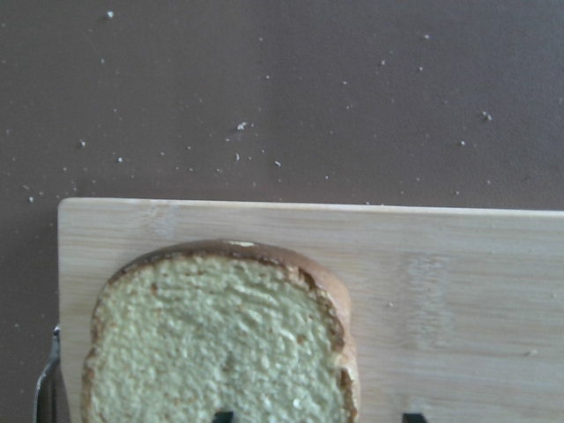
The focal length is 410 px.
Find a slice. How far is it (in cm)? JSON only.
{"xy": [208, 326], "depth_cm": 15.4}
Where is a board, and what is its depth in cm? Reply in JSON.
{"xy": [456, 288], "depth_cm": 15.6}
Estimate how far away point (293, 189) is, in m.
0.18
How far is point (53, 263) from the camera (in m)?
0.21
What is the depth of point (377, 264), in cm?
16.1
